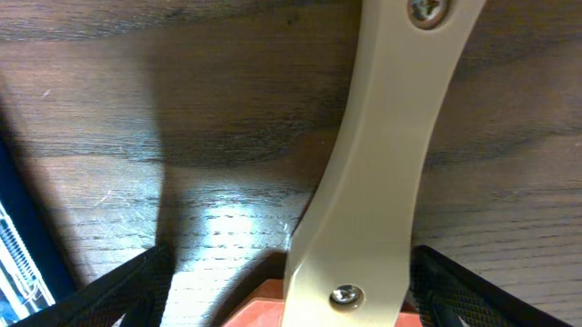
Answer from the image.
Query: What's the range from the camera to the spot at pixel (173, 169)? Answer in cm. Round it.
Result: 9 cm
Query: Give the 3D distance separating the cream handle at (391, 146) and the spot at pixel (173, 169). Answer in cm. Round it.
Result: 6 cm
Query: Which of the two, the spot at pixel (35, 84) or the spot at pixel (482, 248), is further from the camera?
Result: the spot at pixel (482, 248)
Query: Tell me the distance from the viewpoint to the cream handle at (391, 146). Answer in cm. Round it.
Result: 7 cm
Query: How far away does the spot at pixel (108, 286) sit from the point where this was shot? Answer in cm. Round it.
Result: 7 cm
Query: For this image, determine the depth of the spot at pixel (120, 166). Answer in cm. Round it.
Result: 8 cm
